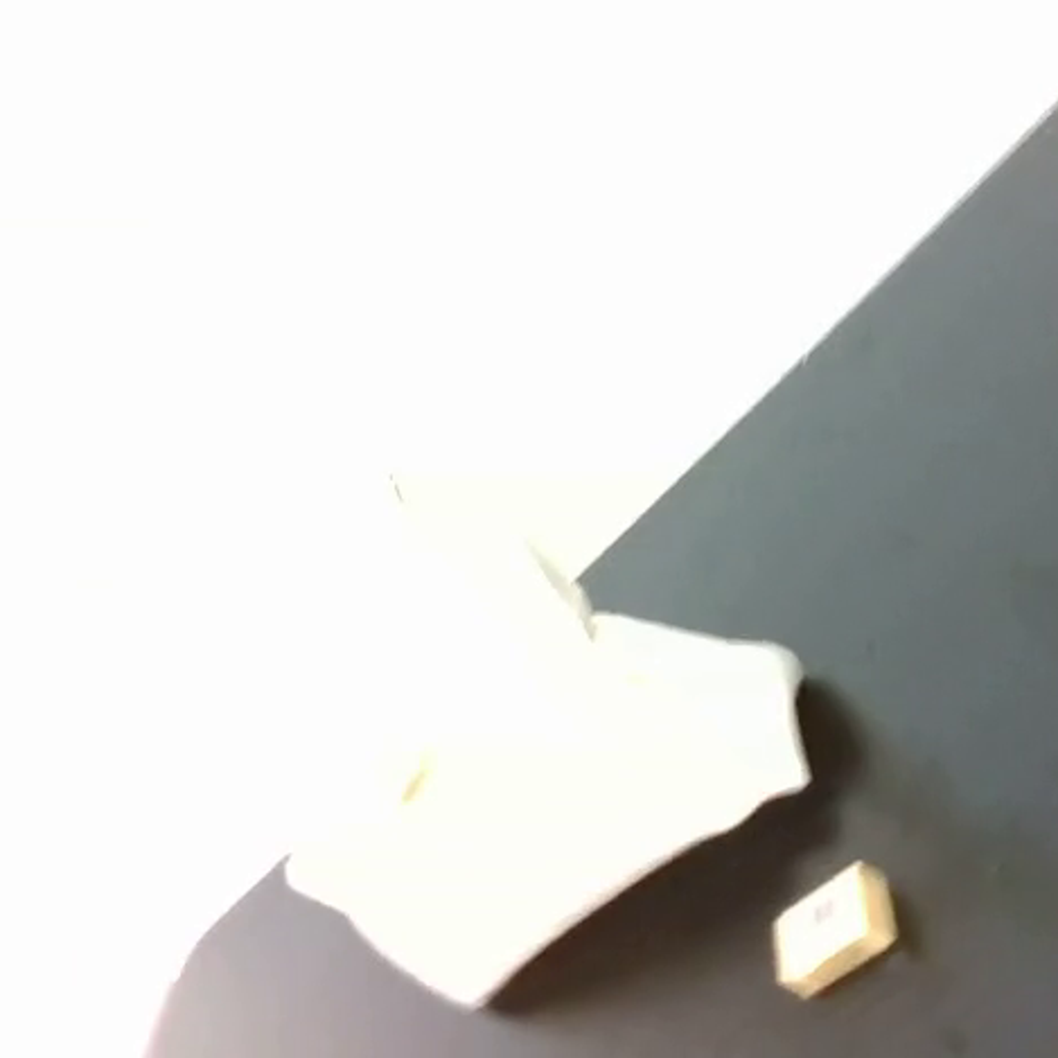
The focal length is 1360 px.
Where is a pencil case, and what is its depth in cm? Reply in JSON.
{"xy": [565, 810], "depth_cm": 48.5}
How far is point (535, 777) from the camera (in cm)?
48.4
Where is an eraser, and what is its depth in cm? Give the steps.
Position in the image: (835, 928)
Endpoints: (809, 895), (857, 971)
Span in pixels = sqrt((857 - 809)**2 + (971 - 895)**2) = 90 px
Actual span ~ 2.7 cm
Depth = focal length * actual span / span in pixels = 1360 * 2.7 / 90 = 40.8 cm
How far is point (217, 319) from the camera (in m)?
0.72
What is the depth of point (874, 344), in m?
0.60
